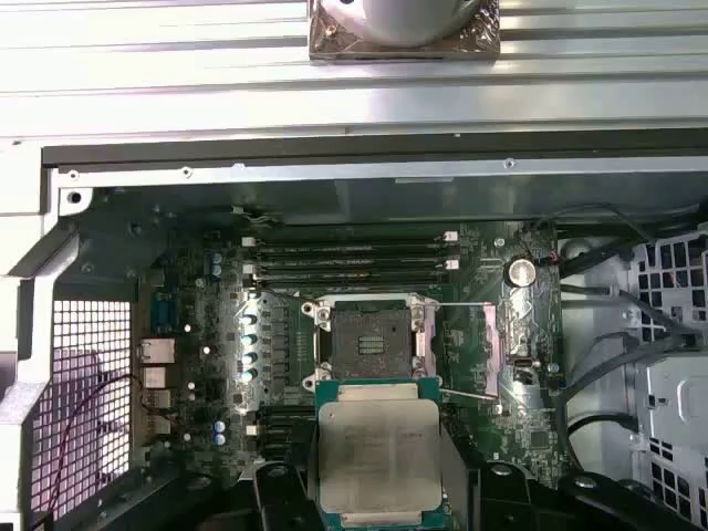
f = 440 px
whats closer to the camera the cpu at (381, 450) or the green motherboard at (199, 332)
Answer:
the cpu
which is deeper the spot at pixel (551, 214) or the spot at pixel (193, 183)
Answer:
the spot at pixel (551, 214)
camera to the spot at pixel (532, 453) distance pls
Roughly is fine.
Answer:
about 32 centimetres
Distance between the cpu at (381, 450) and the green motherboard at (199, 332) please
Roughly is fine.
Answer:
about 22 centimetres
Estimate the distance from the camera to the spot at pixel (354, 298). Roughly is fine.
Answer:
about 33 centimetres
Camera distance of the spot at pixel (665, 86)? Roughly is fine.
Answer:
about 35 centimetres
